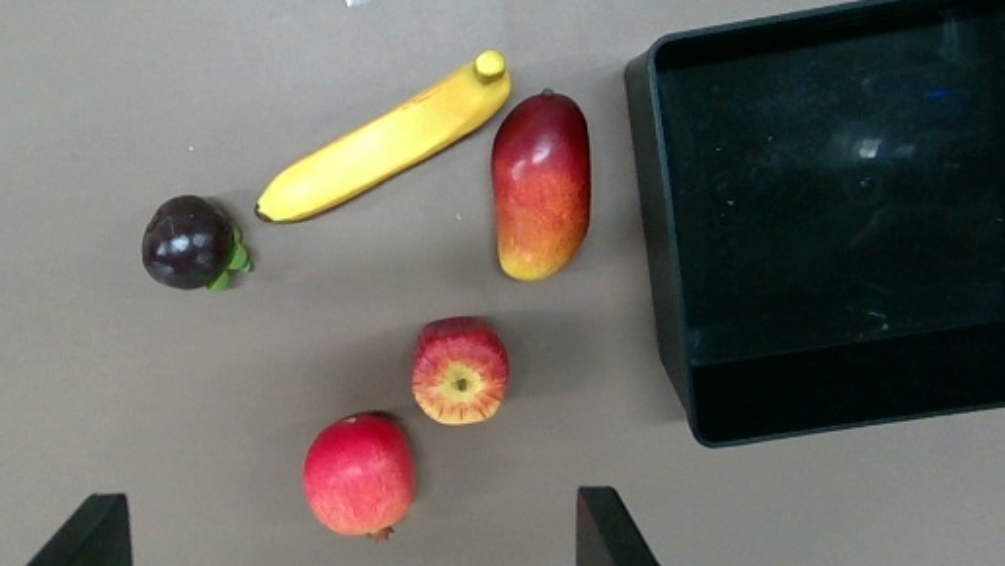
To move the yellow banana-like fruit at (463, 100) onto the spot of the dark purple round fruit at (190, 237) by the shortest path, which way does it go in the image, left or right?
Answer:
Left
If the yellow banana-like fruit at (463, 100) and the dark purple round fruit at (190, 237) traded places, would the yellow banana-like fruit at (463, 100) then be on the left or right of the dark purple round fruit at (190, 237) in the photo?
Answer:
Left
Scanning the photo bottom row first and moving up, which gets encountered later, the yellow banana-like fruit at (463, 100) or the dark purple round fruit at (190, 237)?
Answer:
The yellow banana-like fruit
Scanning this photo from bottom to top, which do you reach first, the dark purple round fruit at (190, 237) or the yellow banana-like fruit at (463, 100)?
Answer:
The dark purple round fruit
